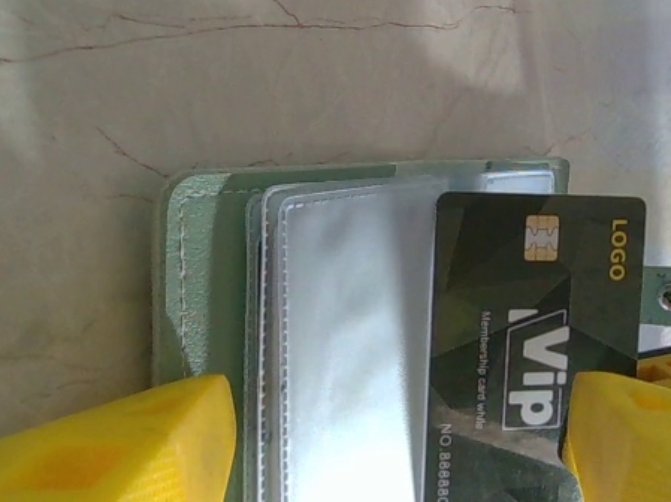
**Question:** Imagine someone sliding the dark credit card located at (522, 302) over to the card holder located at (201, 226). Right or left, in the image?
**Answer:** left

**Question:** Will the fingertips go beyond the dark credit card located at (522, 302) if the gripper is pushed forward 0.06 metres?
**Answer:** yes

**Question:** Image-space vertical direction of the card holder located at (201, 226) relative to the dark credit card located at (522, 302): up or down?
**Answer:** up

